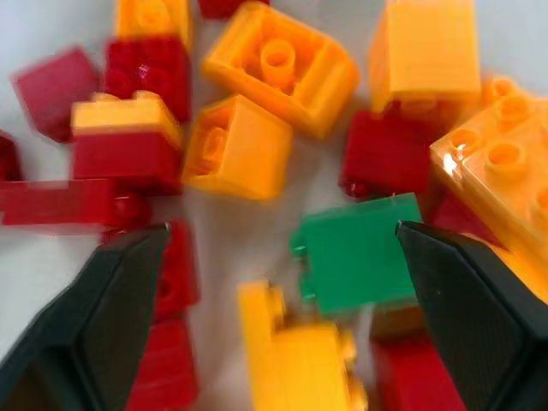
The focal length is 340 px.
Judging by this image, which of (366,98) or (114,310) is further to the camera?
(366,98)

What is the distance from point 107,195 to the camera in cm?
10.8

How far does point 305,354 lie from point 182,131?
0.298ft

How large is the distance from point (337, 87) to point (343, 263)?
60 millimetres

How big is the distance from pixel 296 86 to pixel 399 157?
0.04 metres

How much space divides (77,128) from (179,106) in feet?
0.11

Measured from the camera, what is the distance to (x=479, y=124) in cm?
10.4

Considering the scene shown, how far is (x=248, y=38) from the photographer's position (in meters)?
0.12

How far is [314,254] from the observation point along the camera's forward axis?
10.4 centimetres

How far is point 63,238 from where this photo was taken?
0.427 ft

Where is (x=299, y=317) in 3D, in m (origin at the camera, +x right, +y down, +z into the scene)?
(0.011, 0.040, 0.120)

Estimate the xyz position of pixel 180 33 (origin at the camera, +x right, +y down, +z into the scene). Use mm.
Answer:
(-34, -66, 129)

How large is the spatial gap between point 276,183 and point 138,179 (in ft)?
0.15

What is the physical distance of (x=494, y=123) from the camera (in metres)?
0.10

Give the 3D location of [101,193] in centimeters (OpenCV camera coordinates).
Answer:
(-5.4, -0.4, 10.8)

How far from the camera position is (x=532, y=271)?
9.7cm

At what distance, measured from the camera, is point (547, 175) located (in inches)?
3.59

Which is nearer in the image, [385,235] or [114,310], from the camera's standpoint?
[114,310]

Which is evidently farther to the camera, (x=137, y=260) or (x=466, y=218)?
(x=466, y=218)

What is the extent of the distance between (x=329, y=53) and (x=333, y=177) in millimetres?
44

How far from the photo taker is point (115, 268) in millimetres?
68
